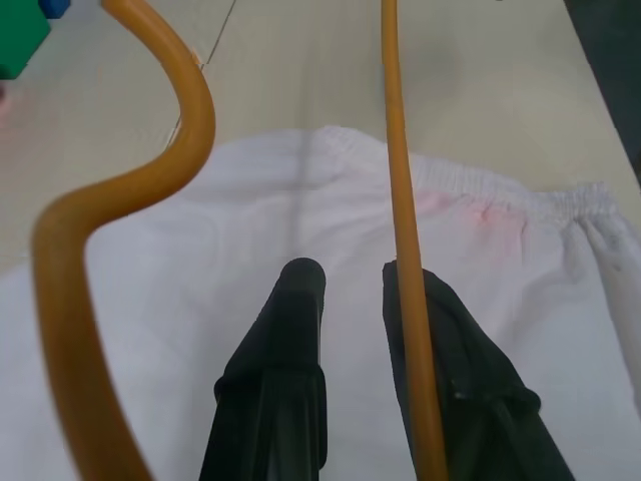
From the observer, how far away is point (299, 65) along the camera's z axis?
0.392 meters

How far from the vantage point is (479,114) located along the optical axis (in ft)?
1.128

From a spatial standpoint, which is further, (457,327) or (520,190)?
(520,190)

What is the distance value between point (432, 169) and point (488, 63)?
0.173 m

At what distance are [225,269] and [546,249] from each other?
213mm

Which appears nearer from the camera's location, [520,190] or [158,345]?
[158,345]

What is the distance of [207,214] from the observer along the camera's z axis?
0.275 m

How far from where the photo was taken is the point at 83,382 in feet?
0.203

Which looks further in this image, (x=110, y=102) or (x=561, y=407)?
(x=110, y=102)

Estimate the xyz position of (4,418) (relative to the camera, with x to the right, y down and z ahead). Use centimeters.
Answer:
(-18.3, 10.2, 22.5)

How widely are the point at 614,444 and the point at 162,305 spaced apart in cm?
26.5

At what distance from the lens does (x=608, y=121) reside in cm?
33.7

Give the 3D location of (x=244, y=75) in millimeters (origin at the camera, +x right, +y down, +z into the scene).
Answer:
(-75, -166, 389)

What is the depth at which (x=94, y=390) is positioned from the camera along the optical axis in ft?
0.205

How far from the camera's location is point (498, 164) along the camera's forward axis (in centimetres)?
31.2

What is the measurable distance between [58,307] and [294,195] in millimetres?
224

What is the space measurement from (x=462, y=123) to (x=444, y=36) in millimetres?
134

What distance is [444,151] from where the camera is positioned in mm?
322

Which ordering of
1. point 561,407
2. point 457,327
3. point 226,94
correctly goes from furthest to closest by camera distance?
point 226,94
point 561,407
point 457,327

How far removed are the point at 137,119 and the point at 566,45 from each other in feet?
1.424

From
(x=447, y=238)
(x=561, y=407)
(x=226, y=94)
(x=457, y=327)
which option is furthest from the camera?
(x=226, y=94)

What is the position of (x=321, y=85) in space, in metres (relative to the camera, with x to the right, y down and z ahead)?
(0.001, -0.150, 0.374)

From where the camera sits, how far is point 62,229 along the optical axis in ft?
0.214
